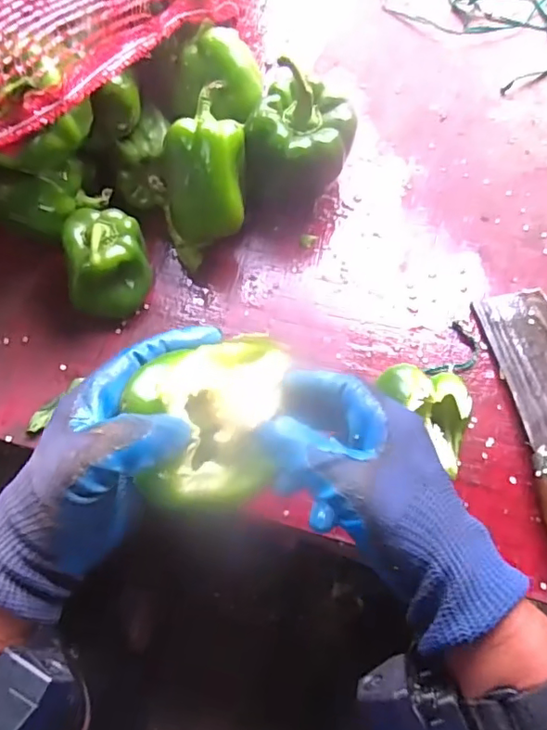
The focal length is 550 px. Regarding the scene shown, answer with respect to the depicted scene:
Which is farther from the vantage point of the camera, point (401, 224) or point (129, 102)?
point (401, 224)

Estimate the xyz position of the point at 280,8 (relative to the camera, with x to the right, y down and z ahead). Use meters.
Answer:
(0.008, -0.408, 0.632)

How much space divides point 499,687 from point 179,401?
0.685 ft

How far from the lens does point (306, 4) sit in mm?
636

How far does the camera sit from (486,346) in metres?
0.483

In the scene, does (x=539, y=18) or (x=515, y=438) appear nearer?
(x=515, y=438)

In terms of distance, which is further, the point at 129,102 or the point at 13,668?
the point at 129,102

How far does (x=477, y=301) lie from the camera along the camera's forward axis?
49.8cm

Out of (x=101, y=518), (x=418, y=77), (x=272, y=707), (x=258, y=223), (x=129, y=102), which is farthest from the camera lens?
(x=272, y=707)

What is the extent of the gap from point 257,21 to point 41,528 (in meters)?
0.594

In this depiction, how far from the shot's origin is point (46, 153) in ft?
1.221

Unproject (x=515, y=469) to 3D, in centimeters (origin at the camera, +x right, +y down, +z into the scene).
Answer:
(19.6, 8.5, 44.4)

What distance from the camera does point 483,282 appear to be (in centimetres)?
50.7

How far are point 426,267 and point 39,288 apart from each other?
351 mm

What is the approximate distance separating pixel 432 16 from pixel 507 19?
0.085 metres

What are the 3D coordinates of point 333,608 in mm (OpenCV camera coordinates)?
(83, 337, 754)

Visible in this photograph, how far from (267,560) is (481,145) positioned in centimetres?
57.9

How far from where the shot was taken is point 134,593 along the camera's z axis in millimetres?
703

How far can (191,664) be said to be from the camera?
0.713 metres

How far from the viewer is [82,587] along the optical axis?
0.670 m

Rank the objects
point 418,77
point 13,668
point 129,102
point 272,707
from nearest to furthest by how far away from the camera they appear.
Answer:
point 13,668 → point 129,102 → point 418,77 → point 272,707

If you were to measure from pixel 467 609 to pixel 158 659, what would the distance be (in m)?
0.566

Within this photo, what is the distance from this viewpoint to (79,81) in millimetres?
360
